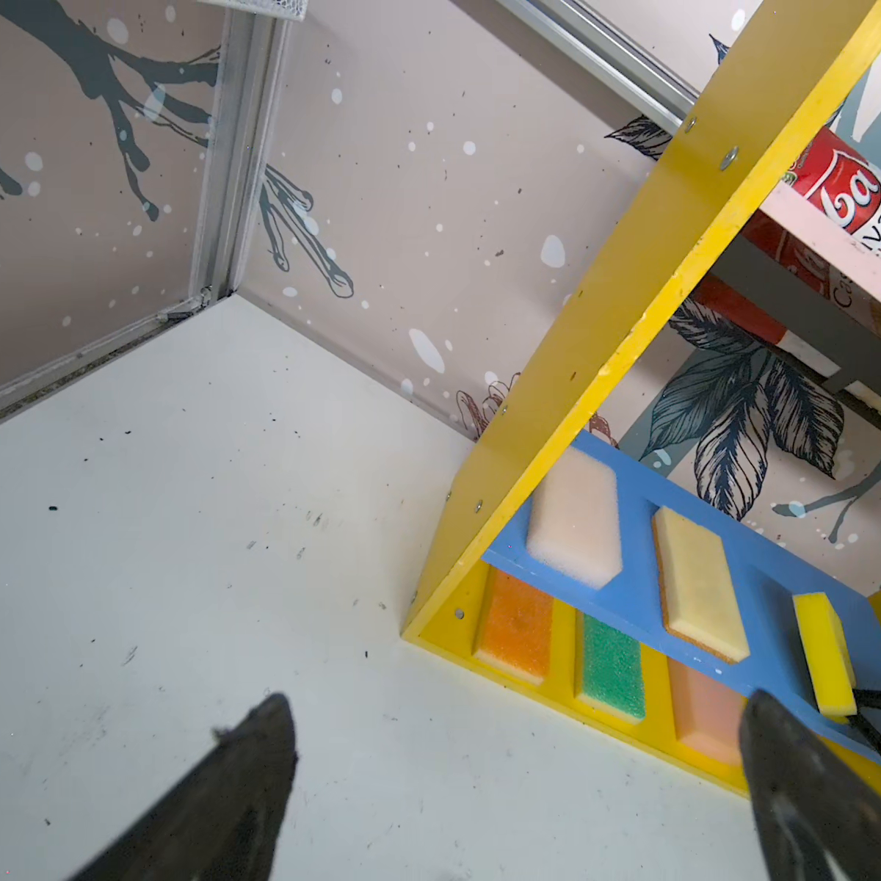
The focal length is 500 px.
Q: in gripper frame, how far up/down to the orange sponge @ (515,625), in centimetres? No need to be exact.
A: Down by 27cm
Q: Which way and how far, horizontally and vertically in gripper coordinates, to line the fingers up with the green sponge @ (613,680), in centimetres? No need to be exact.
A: Right by 10cm, down by 33cm
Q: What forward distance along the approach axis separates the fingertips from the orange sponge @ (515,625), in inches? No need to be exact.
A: 11in
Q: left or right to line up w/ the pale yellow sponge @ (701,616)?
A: Right
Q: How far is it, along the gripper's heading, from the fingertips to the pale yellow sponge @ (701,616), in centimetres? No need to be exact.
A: 23cm
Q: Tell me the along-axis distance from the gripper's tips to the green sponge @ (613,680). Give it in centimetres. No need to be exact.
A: 26cm
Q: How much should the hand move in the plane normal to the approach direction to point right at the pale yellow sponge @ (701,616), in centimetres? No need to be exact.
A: Right by 15cm, down by 21cm
